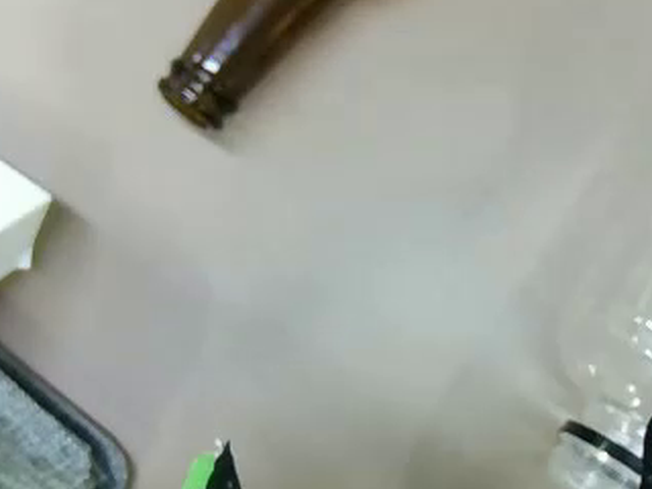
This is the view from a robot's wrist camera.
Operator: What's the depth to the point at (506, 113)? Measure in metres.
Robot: Around 0.262 metres.
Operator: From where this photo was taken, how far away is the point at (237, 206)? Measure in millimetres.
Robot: 256 millimetres, roughly.
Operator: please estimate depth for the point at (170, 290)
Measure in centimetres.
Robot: About 25.1 centimetres from the camera.
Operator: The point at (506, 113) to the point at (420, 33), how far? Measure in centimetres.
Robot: Approximately 4.3 centimetres.
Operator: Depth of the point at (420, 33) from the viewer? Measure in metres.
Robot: Approximately 0.266 metres.
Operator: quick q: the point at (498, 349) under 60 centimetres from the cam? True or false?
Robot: true
